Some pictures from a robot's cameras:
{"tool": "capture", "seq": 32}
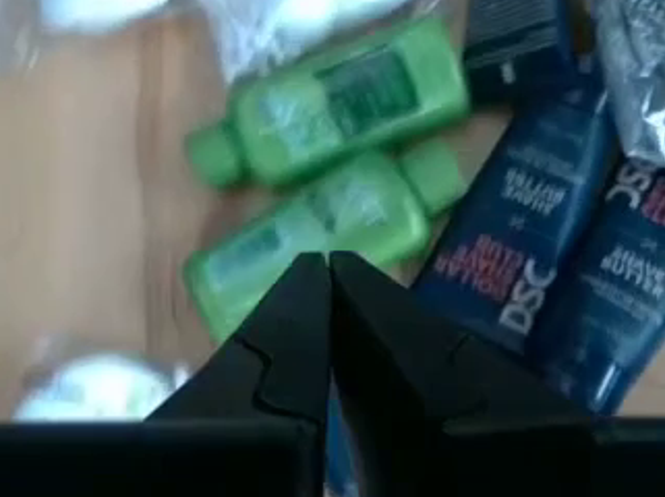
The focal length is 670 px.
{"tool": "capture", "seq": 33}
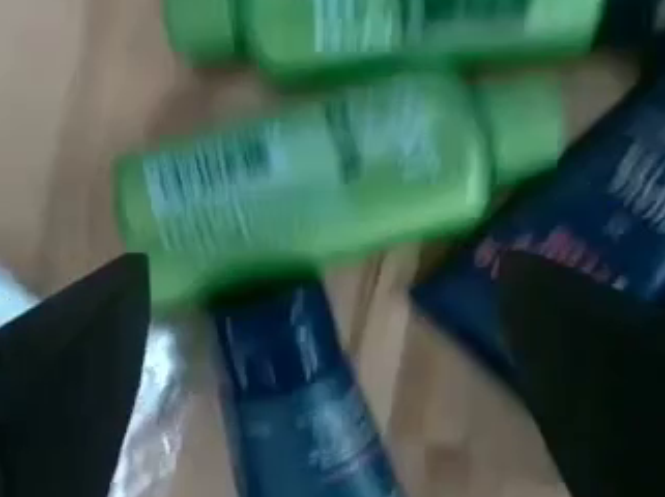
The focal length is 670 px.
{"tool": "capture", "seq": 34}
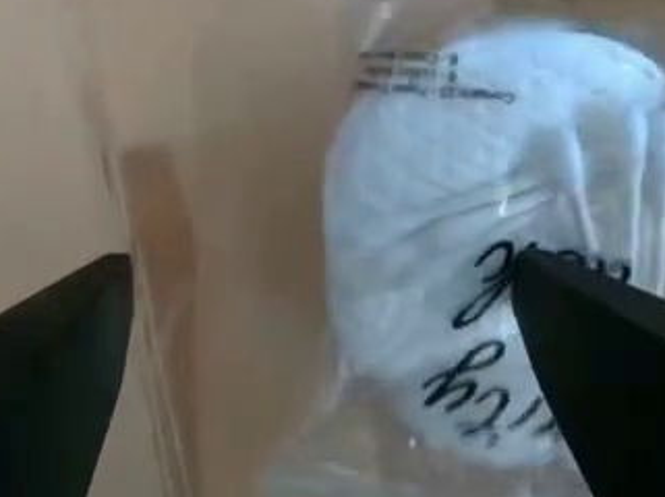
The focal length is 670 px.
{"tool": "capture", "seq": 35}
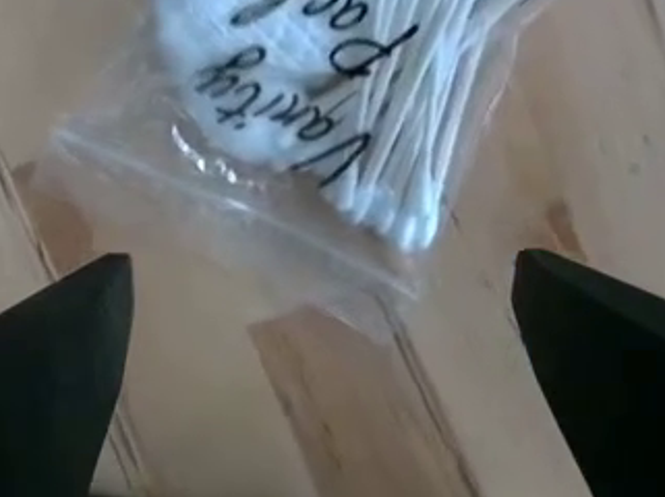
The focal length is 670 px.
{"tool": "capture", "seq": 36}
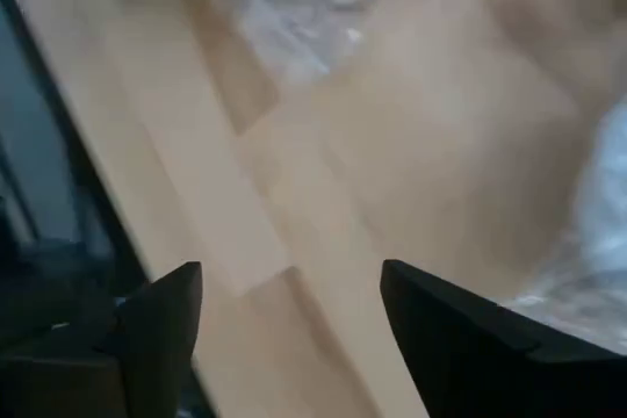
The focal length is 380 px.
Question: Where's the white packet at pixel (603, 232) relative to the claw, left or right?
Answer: Right, judging by the image.

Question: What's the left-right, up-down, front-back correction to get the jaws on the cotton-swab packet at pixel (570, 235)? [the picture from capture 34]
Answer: To get to the cotton-swab packet at pixel (570, 235): 3.6 cm to the right, 0.8 cm up and 0.2 cm back.

